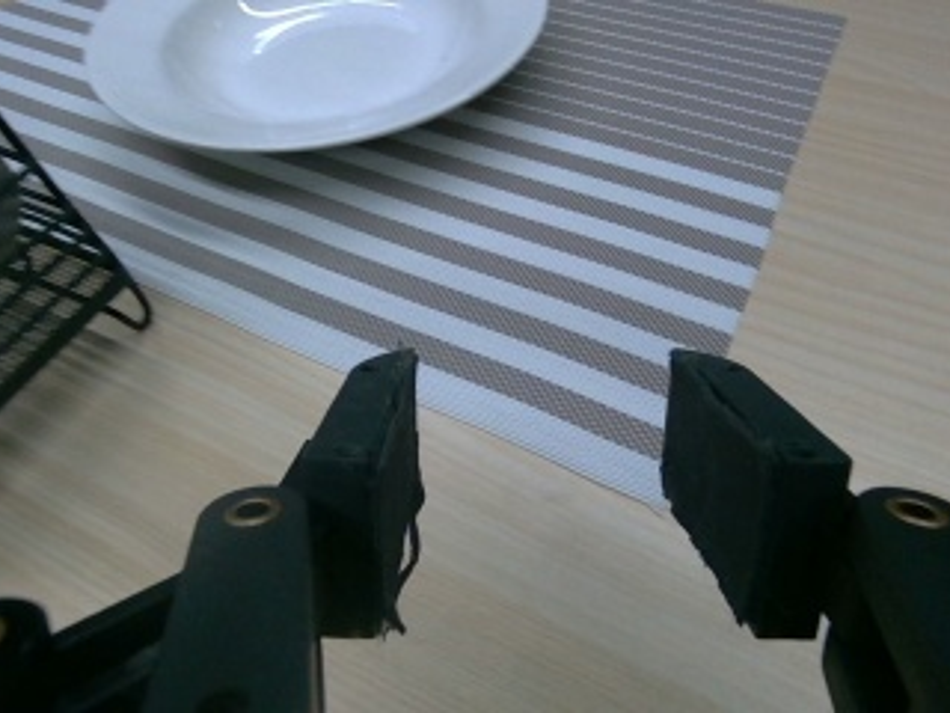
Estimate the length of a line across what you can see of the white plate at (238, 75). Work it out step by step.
True size: about 17.6 cm
Edge pixels: (90, 75), (503, 75)
Size in the image = 503 - 90 = 413 px
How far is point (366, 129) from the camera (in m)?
0.24
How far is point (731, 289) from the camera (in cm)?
23.6
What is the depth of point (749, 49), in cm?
32.4
